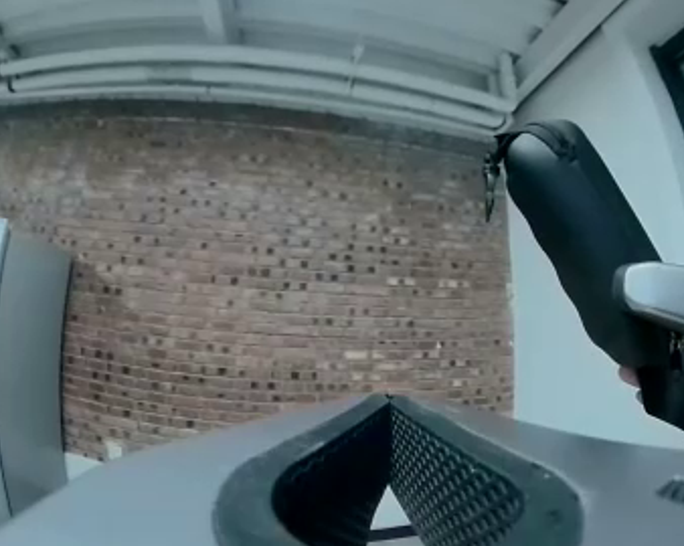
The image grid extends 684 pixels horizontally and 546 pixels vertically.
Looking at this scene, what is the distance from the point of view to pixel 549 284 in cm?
144.8

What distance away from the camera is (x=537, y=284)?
5.099 ft

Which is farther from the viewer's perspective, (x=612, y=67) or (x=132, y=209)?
(x=132, y=209)

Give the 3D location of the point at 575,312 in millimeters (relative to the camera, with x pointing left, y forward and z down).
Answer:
(-1140, 1255, 218)

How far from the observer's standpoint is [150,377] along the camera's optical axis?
147.4cm

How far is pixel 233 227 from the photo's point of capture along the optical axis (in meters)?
1.628

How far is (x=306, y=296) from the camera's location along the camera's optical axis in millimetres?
1627

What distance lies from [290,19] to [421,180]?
125.4cm

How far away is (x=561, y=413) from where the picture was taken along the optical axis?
4.180 ft

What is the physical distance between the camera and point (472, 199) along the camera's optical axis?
183.0 cm

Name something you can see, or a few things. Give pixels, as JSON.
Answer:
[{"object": "case", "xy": [575, 237]}]

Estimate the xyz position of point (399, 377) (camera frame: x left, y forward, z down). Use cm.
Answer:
(-30.6, 162.5, 57.6)

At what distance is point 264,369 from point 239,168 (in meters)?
1.103

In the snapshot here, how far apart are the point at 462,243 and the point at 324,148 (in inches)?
40.29

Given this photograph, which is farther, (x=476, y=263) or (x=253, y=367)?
(x=476, y=263)

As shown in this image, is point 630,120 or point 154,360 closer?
point 630,120

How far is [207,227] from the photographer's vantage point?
1.609 meters

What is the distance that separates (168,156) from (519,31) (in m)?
2.184
